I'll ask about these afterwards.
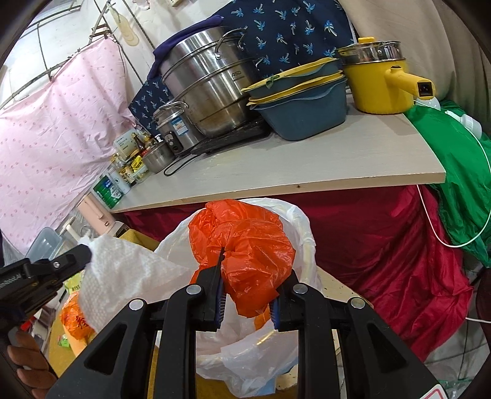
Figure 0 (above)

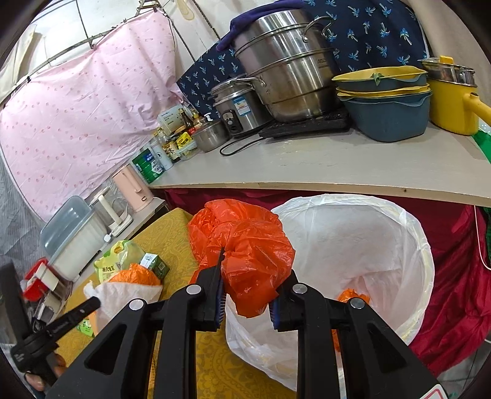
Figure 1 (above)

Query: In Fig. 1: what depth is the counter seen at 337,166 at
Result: About 310mm
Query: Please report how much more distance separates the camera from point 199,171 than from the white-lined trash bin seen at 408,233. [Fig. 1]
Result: About 510mm
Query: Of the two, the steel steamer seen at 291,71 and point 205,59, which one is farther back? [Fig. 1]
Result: Point 205,59
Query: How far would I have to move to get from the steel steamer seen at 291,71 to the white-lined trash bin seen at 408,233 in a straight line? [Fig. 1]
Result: About 432mm
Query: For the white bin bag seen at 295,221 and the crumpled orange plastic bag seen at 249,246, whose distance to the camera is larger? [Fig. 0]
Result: The white bin bag
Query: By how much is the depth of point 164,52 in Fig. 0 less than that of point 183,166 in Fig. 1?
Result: 568mm
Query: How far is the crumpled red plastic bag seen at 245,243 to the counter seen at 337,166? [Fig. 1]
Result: About 289mm
